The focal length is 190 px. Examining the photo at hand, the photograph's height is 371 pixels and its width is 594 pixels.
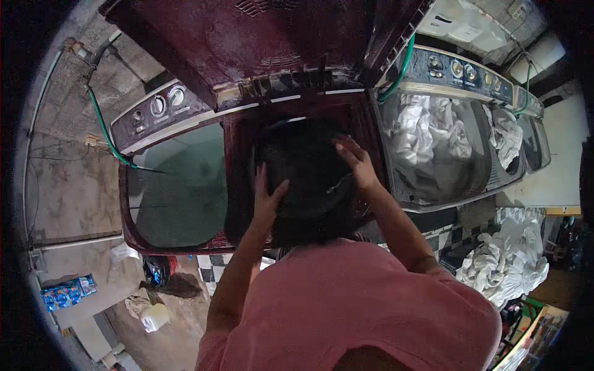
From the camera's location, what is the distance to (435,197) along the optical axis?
56.0 cm

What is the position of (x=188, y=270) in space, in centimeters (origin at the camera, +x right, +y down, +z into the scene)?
(-101.0, 73.1, 129.9)

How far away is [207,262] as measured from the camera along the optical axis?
1.316 metres

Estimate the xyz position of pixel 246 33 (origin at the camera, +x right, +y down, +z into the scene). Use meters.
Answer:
(-0.106, -0.275, 0.246)

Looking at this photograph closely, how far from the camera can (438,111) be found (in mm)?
619

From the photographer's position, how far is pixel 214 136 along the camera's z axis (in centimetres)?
80.4

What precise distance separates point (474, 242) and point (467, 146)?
130.2 cm

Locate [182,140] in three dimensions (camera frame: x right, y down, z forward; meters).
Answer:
(-0.583, -0.219, 0.748)

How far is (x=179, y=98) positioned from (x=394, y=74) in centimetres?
61.2

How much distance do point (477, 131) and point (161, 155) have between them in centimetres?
146.6

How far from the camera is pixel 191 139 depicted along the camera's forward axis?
76.6cm

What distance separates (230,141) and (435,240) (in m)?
1.702

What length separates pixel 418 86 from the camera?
1.537 ft

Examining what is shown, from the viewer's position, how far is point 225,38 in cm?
24.5

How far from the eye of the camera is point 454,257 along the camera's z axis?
3.949 feet

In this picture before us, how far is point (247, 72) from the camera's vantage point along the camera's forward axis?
0.347 meters

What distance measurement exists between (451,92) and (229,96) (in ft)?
2.405
